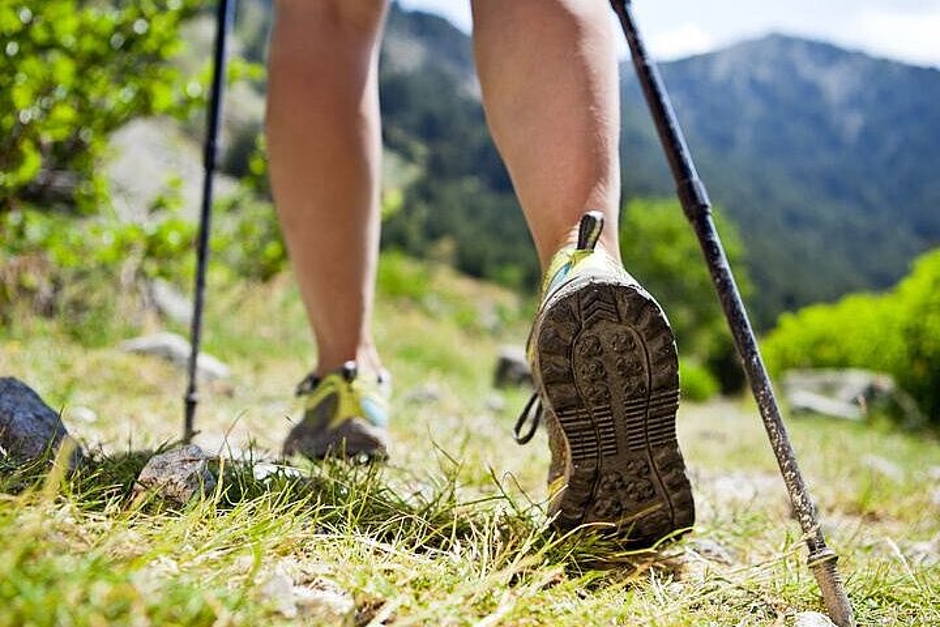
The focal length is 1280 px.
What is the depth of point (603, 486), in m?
1.954
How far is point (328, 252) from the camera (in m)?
2.190
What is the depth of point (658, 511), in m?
1.966
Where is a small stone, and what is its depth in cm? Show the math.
Location: (176, 354)
Edges: (128, 340), (230, 372)
Span in pixels = √((230 - 128)² + (372 - 340)²) = 107 px
Actual span ≈ 25.7 cm
Distance from the camera = focal length · actual span / span in pixels = 1280 · 25.7 / 107 = 307.4 cm
